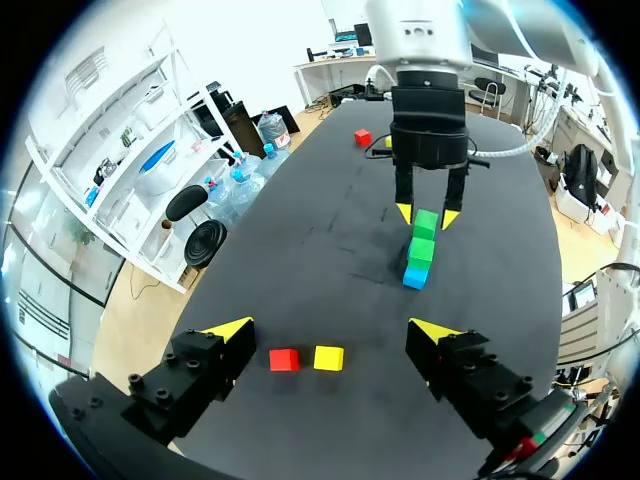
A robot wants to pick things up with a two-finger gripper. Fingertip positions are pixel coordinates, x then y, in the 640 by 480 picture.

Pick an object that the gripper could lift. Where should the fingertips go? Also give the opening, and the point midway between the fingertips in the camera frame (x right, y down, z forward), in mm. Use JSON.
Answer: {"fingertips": [[312, 357], [350, 359]], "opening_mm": 53, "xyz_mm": [2, 150, 250]}

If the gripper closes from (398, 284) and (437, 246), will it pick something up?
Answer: Yes

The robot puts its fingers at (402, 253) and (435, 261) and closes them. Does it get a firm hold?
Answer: Yes

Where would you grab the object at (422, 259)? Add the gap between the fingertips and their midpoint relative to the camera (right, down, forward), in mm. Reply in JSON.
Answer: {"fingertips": [[400, 261], [435, 269]], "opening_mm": 52, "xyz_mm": [119, 28, 267]}

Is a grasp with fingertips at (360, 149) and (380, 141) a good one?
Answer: No

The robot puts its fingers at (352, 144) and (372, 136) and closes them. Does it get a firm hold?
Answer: Yes

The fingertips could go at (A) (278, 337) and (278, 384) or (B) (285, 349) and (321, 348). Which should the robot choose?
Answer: A

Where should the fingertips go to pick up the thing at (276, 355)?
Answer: [[279, 336], [300, 385]]

